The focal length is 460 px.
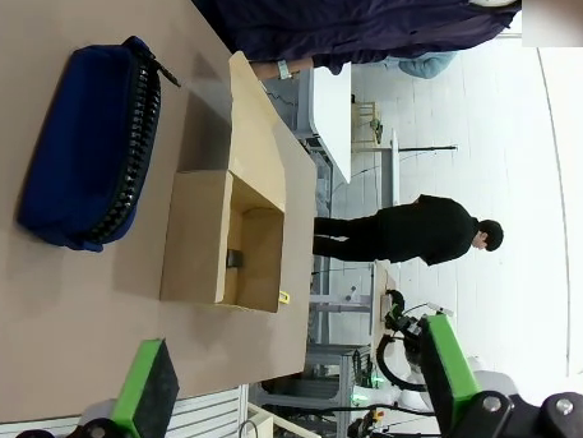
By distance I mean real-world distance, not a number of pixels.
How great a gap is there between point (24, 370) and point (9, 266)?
3.97 inches

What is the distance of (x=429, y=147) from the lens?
14.771 feet

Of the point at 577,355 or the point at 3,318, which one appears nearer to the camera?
the point at 3,318

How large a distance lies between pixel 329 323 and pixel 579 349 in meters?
2.374

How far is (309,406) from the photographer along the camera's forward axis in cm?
251.6

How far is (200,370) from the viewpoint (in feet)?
2.295

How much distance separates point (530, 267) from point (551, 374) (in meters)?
1.014

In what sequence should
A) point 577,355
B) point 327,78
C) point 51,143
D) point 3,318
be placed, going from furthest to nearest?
point 577,355, point 327,78, point 51,143, point 3,318

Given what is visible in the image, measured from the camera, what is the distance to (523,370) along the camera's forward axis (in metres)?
3.665

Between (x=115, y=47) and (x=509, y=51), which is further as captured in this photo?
(x=509, y=51)

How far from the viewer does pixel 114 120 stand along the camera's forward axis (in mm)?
405

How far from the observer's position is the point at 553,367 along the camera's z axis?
11.672ft

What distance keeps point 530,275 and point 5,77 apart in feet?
14.146

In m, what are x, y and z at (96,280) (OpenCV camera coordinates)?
(-0.217, 0.069, 0.481)

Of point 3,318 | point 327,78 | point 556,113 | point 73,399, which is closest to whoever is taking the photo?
point 3,318

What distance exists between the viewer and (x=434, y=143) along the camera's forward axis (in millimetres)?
4494

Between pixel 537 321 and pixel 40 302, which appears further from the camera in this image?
pixel 537 321

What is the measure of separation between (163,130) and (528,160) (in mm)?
4249

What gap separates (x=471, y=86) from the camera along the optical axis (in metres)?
4.437

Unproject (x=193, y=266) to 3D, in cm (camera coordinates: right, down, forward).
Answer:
(-12.9, 6.2, 59.8)

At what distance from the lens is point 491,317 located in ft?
12.809

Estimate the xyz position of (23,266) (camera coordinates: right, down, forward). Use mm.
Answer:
(-249, 45, 380)

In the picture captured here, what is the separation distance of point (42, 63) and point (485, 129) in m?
4.526
